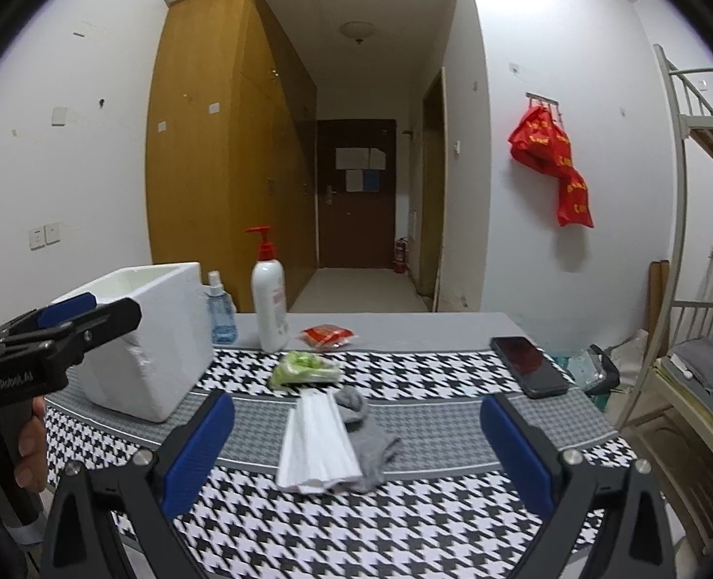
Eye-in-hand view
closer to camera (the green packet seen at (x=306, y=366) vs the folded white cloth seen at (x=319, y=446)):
folded white cloth
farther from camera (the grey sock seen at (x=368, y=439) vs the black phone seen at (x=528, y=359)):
black phone
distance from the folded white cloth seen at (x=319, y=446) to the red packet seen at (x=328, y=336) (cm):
23.3
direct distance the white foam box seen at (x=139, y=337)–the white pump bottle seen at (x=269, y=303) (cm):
21.3
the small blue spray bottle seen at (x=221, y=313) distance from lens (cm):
48.5
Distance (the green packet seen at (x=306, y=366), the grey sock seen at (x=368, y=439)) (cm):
13.1
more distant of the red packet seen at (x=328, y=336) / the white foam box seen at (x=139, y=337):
red packet
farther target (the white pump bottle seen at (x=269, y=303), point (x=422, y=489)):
white pump bottle seen at (x=269, y=303)
